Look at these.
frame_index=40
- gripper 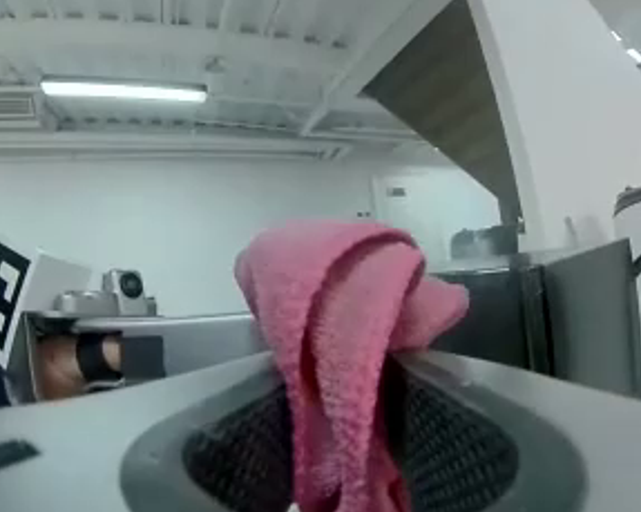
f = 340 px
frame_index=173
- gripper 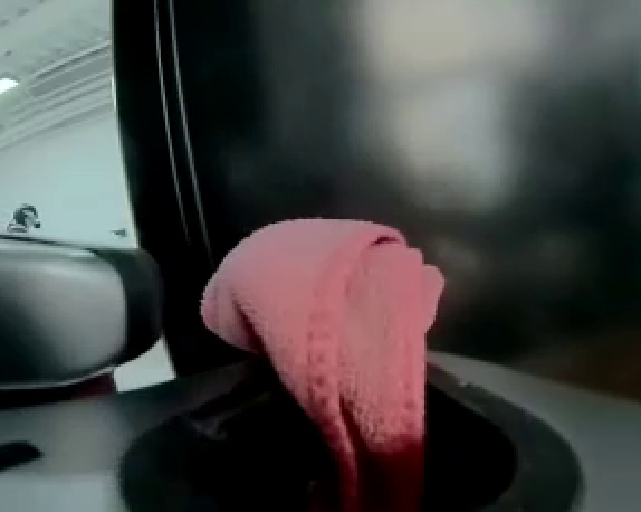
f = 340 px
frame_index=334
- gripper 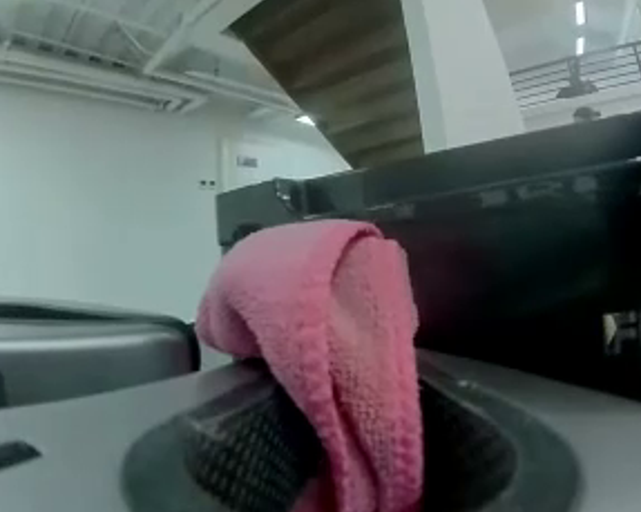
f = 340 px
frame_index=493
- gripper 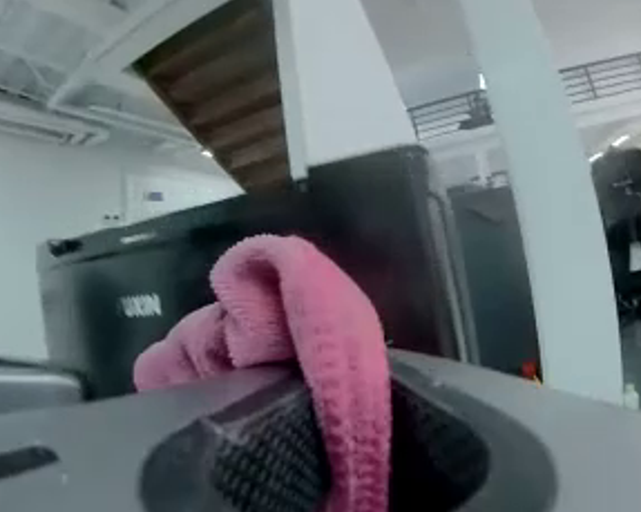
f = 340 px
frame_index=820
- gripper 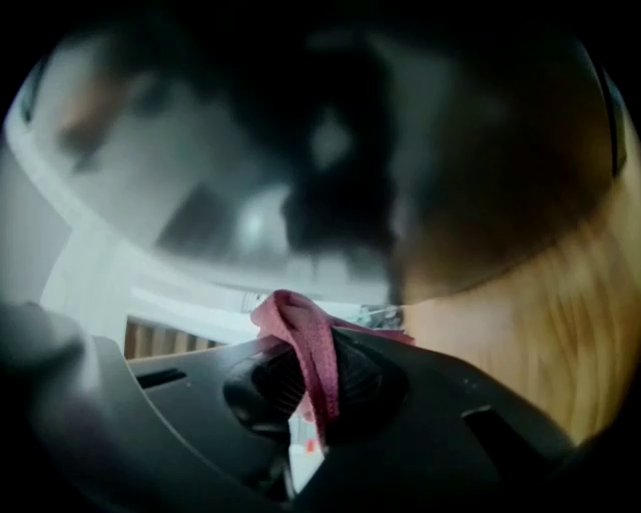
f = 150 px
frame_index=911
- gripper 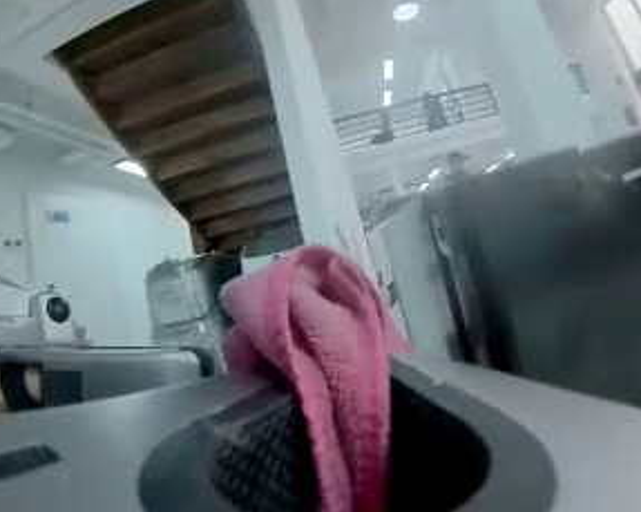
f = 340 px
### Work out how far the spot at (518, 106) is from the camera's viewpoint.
0.97m

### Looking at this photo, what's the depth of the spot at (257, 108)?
2.22m

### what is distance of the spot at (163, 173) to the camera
2.55m

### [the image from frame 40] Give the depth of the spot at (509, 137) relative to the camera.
1.39m

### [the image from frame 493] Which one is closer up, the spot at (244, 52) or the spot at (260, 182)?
The spot at (244, 52)

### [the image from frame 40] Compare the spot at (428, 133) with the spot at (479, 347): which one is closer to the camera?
The spot at (479, 347)

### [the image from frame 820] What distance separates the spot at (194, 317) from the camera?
0.85m

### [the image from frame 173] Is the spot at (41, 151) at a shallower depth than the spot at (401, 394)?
No

